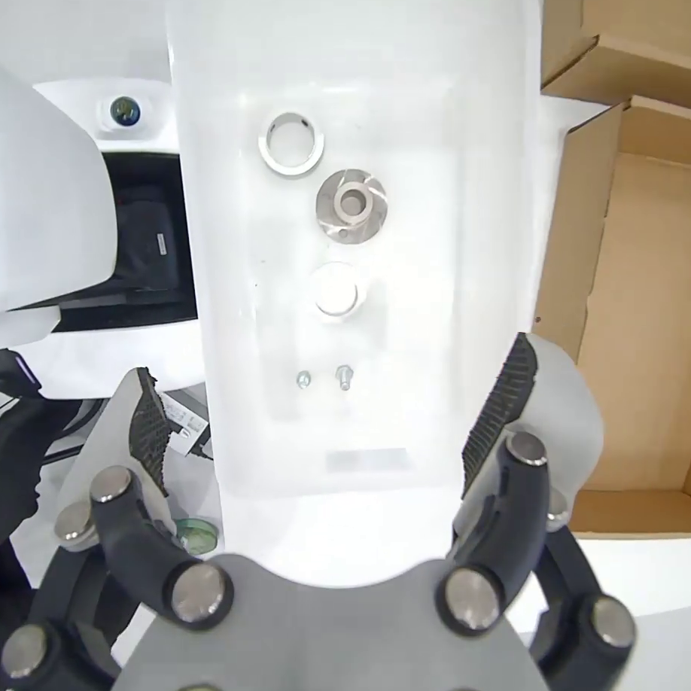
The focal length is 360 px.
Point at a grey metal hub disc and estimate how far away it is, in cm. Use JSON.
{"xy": [353, 205], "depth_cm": 26.7}
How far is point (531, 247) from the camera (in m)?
0.29
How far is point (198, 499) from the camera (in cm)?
116.5
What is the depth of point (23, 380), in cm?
72.4
